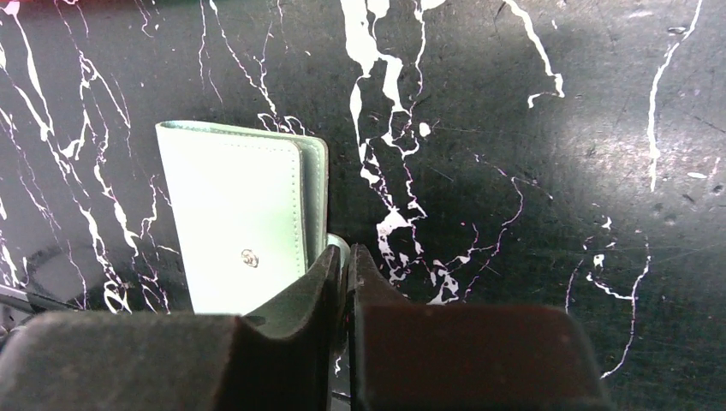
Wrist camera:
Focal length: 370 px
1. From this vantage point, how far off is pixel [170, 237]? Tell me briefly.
The distance between the lens and pixel [170, 237] is 20.8 centimetres.
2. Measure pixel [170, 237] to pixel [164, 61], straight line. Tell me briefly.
Measured point to point, pixel [170, 237] and pixel [164, 61] are 9.5 centimetres apart.
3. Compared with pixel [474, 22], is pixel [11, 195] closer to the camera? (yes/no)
No.
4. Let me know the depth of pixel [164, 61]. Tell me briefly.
From where the picture was taken, pixel [164, 61] is about 16.3 centimetres away.
